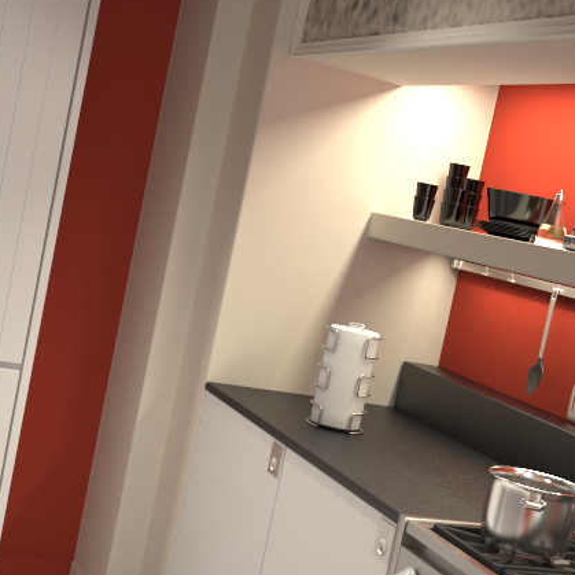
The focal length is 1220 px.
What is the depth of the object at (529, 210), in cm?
358.9
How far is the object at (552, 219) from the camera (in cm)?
332.9
